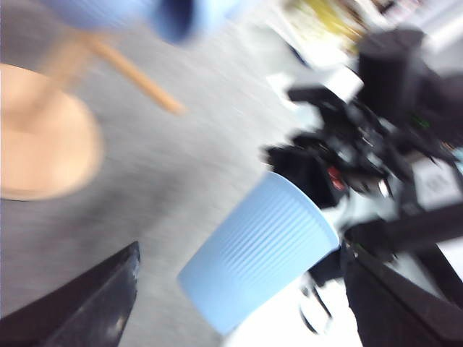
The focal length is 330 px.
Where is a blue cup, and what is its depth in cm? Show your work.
Pixel: (277, 234)
Edge pixels: (189, 298), (312, 202)
Apparent size = √((312 - 189)² + (298 - 202)²) = 156 px
Actual size ≈ 9.8 cm
Distance = focal length · actual size / apparent size = 330 · 9.8 / 156 = 20.7 cm
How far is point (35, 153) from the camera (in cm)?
31.6
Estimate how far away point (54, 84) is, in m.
0.283
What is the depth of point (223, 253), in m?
0.208
